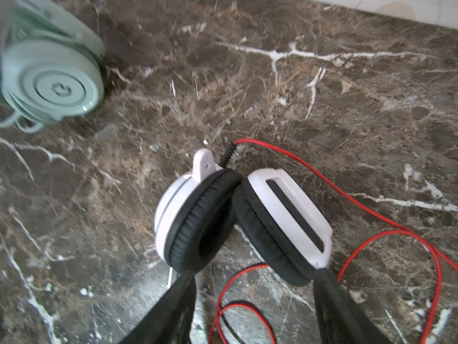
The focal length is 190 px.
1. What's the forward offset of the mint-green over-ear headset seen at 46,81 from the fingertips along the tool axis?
Approx. 22 centimetres.
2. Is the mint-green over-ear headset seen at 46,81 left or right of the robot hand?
Easy: left.
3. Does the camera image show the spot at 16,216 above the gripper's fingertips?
Yes.
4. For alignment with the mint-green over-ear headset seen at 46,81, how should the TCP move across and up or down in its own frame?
It's 28 centimetres left and 7 centimetres up.
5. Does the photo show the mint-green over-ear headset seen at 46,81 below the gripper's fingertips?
No.
